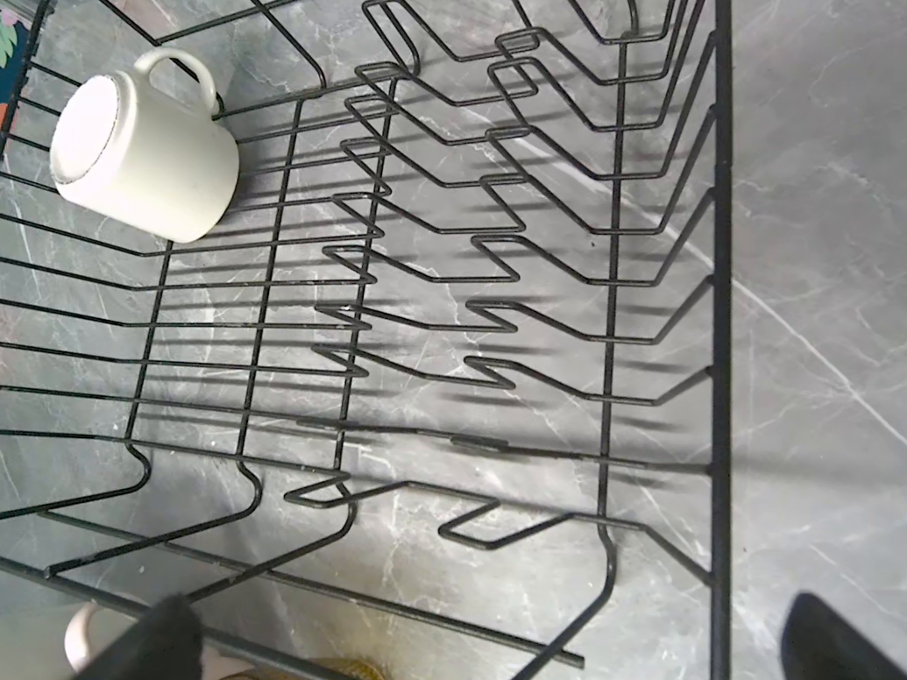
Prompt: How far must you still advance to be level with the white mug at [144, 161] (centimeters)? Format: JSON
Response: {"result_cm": 28.9}

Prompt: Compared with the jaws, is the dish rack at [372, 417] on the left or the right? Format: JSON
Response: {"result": "left"}

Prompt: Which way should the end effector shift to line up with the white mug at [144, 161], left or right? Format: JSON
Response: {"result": "left"}

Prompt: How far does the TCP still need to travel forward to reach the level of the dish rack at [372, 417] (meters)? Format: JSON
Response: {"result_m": 0.215}

